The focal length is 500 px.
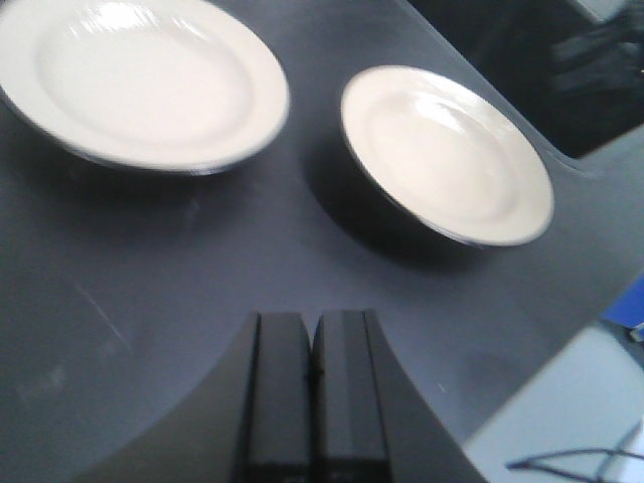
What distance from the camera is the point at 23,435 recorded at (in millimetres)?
259

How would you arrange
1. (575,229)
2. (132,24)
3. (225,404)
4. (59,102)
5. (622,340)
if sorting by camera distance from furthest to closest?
(622,340)
(575,229)
(132,24)
(59,102)
(225,404)

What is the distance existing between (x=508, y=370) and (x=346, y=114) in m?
0.250

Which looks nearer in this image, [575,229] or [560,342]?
[560,342]

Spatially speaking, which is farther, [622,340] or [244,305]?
[622,340]

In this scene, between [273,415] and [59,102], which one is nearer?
[273,415]

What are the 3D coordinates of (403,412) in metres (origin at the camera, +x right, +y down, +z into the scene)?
(0.015, 0.031, 0.082)

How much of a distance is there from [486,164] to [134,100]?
1.095ft

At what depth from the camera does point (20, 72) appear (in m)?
0.327

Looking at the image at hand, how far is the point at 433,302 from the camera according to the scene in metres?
0.406

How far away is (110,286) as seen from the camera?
0.321 meters

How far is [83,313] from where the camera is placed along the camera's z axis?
1.002 ft

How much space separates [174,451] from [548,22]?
1150 mm

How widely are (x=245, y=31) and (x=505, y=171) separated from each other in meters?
0.282

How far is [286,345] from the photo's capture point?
105 mm

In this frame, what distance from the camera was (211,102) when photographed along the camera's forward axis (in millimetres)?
405

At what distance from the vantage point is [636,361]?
1529mm

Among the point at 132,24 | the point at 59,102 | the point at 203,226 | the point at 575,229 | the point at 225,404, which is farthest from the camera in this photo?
the point at 575,229

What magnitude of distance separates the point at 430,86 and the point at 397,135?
3.33 inches

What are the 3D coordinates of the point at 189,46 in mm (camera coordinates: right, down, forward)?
(-103, -149, 428)

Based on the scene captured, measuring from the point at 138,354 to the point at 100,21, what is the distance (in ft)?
0.878

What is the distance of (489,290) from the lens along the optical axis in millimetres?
437

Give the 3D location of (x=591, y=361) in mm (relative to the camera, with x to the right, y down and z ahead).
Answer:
(828, 415, 1471)
